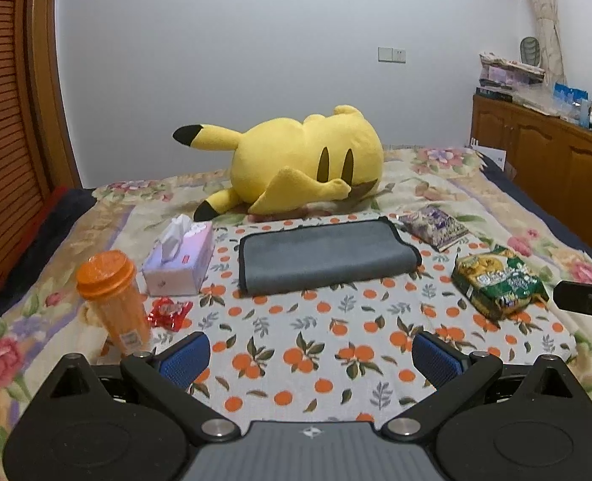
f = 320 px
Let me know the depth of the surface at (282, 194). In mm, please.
Approximately 679 millimetres

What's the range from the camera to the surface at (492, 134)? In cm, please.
Approximately 156.5 centimetres

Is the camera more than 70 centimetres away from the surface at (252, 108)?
Yep

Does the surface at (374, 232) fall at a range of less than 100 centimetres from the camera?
Yep

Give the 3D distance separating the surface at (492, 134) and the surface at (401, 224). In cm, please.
Approximately 146.0 centimetres

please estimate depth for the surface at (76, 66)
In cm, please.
Approximately 131.0 centimetres

